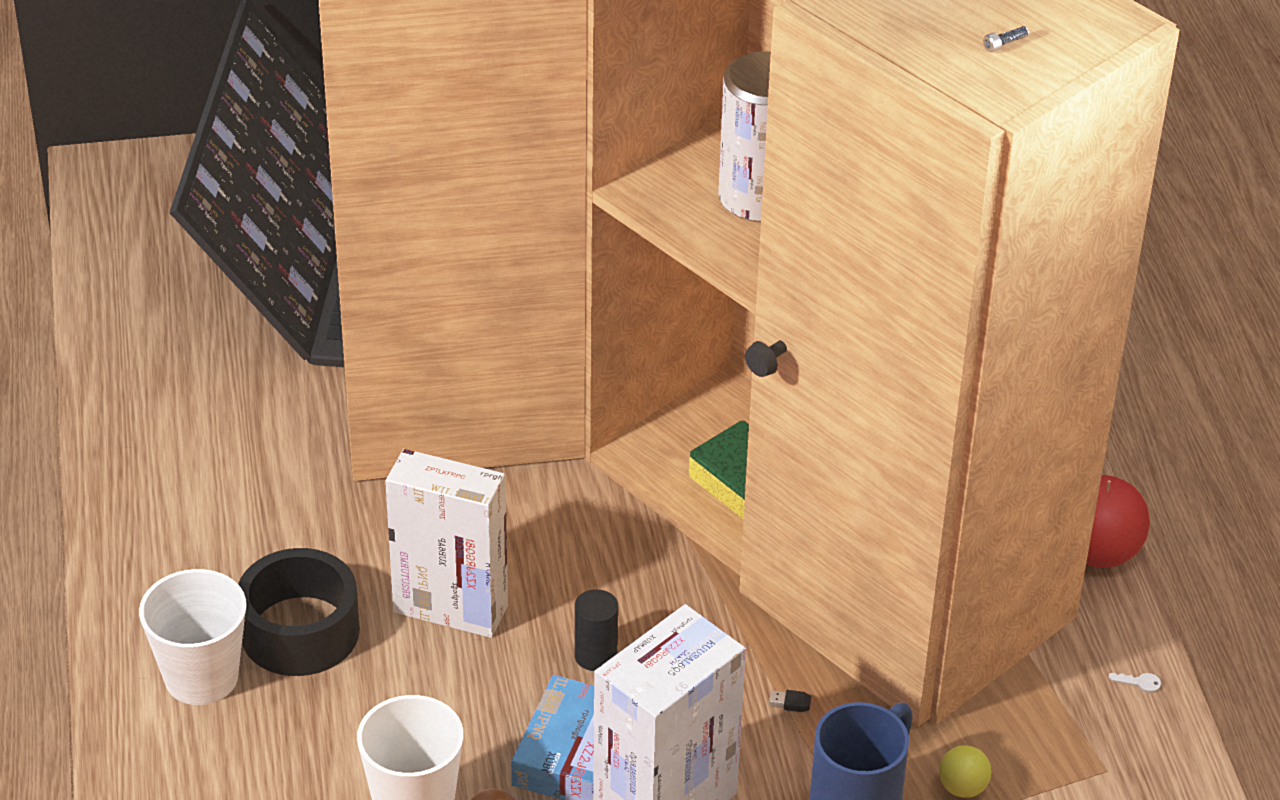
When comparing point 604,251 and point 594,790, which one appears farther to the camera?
point 604,251

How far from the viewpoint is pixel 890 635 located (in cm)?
226.6

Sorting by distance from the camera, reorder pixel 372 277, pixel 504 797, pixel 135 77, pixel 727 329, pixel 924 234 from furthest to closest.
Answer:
1. pixel 135 77
2. pixel 727 329
3. pixel 372 277
4. pixel 504 797
5. pixel 924 234

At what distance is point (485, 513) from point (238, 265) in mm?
412

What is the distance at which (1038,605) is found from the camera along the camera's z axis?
2.326 m

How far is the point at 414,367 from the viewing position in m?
2.412

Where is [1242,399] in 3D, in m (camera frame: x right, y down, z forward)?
(0.817, -0.001, 3.963)

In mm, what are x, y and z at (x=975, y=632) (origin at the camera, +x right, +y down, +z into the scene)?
(260, 180, 2267)

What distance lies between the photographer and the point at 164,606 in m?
2.304

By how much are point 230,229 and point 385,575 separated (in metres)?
0.356

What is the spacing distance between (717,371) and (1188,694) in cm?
51.7

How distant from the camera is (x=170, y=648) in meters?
2.249

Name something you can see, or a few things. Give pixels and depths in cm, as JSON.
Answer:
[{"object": "box", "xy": [670, 714], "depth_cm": 210.2}, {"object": "ball", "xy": [965, 771], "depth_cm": 222.5}]

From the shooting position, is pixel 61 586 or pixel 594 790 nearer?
pixel 594 790

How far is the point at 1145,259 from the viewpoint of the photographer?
13.696 feet

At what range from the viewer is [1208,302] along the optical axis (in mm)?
4108

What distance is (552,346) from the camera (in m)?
2.421

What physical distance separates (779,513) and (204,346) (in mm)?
606
